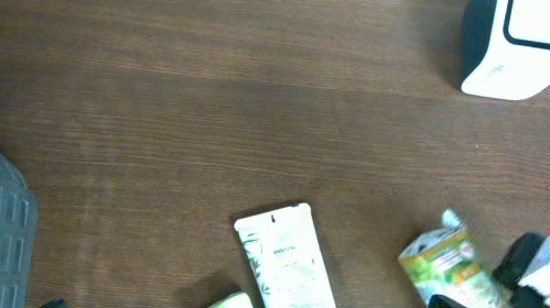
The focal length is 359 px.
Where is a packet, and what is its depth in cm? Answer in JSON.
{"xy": [443, 268], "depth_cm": 31.3}
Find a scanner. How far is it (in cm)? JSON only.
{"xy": [521, 42], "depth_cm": 35.7}
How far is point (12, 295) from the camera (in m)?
0.29
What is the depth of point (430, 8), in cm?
43.9
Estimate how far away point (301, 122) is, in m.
0.39
